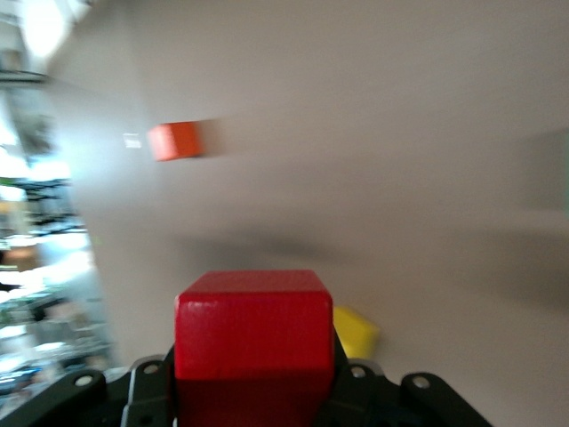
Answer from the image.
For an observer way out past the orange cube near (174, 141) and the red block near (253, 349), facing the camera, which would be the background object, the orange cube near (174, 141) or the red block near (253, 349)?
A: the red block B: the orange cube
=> A
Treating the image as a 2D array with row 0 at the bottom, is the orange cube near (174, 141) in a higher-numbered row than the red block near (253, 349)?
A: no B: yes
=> B
